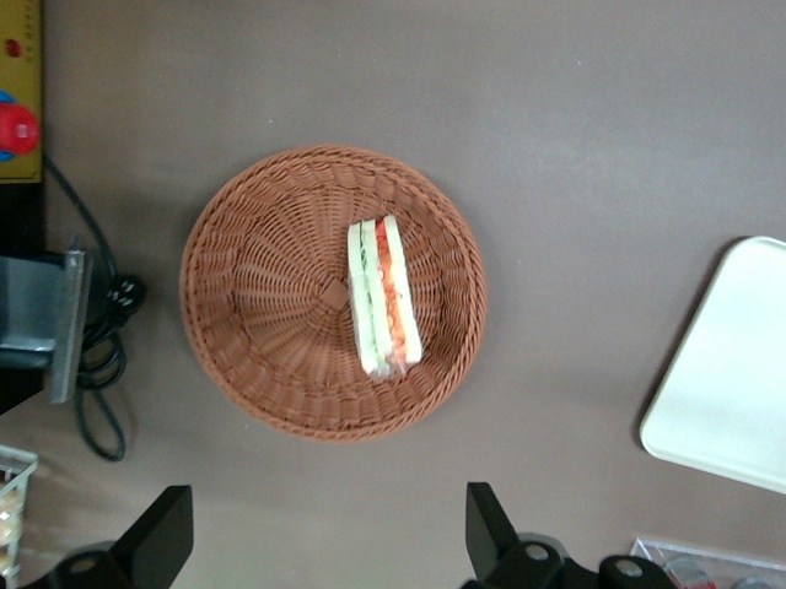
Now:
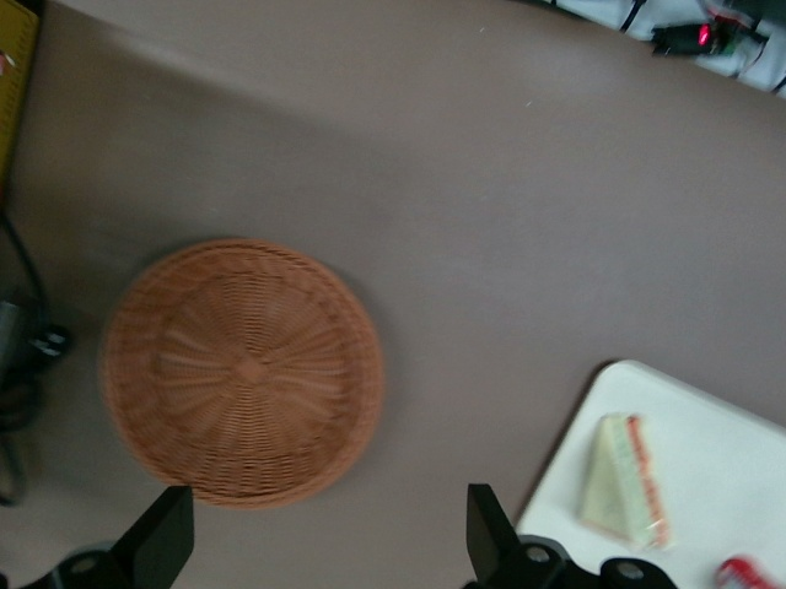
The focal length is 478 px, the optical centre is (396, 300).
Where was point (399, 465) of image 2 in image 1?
[506, 381]
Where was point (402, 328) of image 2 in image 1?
[496, 230]
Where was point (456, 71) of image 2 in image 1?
out of view
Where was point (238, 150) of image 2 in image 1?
[289, 45]
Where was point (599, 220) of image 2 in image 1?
[723, 68]
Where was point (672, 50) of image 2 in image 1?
out of view
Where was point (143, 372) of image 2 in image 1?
[223, 311]
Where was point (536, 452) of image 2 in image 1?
[655, 350]
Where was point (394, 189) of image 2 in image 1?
[473, 66]
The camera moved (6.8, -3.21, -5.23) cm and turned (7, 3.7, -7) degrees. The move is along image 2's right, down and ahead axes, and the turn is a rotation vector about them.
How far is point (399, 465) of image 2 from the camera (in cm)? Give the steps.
In image 1: (506, 381)
Lens distortion: small
With the camera's turn undone = (506, 381) rotated by (-7, -3.7, 7) degrees = (462, 452)
Shift in x = 462 - 399 = 63 px
Pixels from centre = 462 - 396 = 66 px
Depth = (focal length × move right - pixels from centre × move ahead) / shift = (478 × 6.8 - 66 × (-5.23)) / 63 = (3250.4 - (-345.18)) / 63 = 3595.58 / 63 = 57.1 cm
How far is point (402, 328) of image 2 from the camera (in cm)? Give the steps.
In image 1: (496, 230)
Lens distortion: small
With the camera's turn undone = (496, 230) rotated by (-7, -3.7, 7) degrees = (468, 300)
Shift in x = 468 - 402 = 66 px
Pixels from centre = 468 - 396 = 72 px
Depth = (focal length × move right - pixels from centre × move ahead) / shift = (478 × 6.8 - 72 × (-5.23)) / 66 = (3250.4 - (-376.56)) / 66 = 3626.96 / 66 = 55.0 cm
